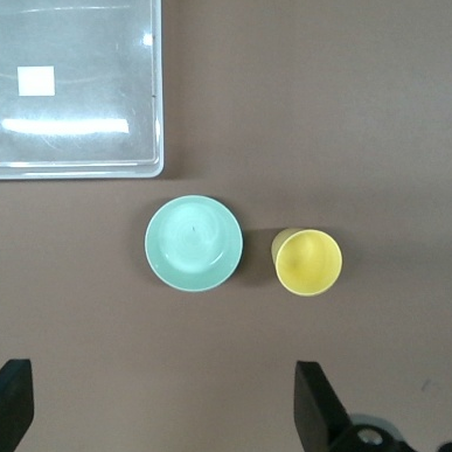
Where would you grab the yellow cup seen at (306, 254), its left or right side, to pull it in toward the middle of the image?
left
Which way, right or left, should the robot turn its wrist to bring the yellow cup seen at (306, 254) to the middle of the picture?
right
